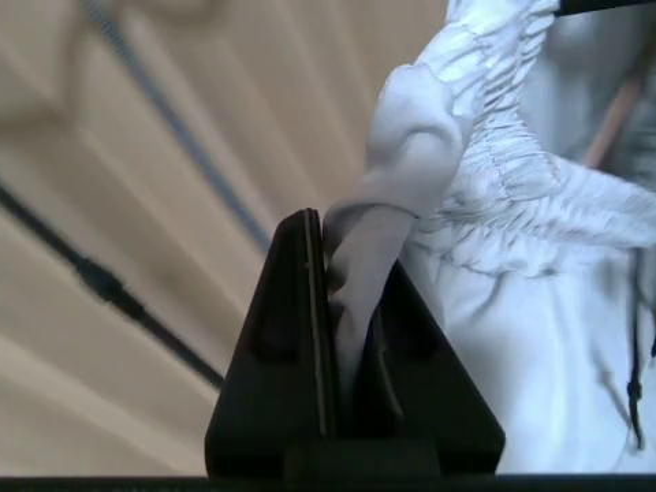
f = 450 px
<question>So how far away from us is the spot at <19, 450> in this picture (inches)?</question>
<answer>30.7 inches</answer>
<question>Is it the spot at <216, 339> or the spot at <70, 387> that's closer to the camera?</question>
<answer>The spot at <70, 387></answer>
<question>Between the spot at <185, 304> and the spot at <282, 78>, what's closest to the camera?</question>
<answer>The spot at <282, 78></answer>
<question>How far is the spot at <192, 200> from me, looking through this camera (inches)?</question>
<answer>26.9 inches</answer>
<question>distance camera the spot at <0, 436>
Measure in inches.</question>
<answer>29.6 inches</answer>
